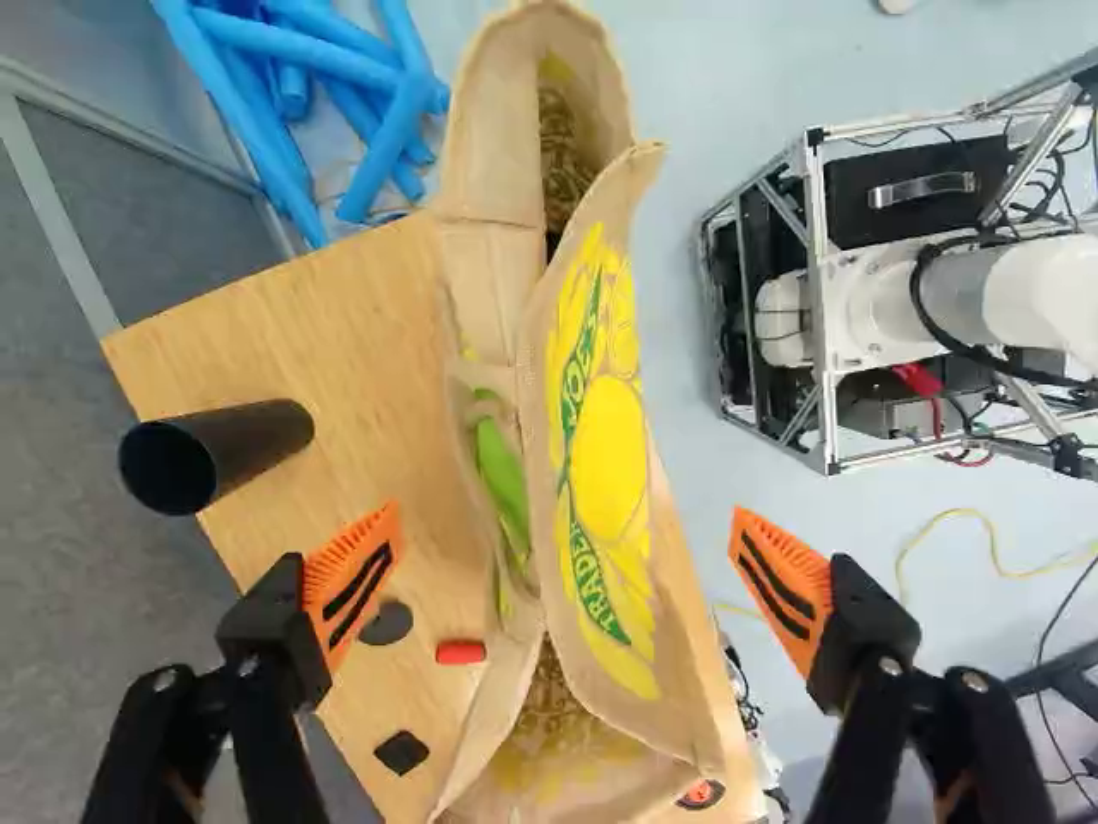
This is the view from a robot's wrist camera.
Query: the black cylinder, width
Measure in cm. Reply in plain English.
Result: A gripper closing on the black cylinder needs an opening of about 8.0 centimeters.
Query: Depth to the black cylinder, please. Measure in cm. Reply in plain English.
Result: The z-distance from the camera to the black cylinder is 35.3 centimeters.
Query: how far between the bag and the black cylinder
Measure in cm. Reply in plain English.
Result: The distance from the bag to the black cylinder is 35.3 centimeters.
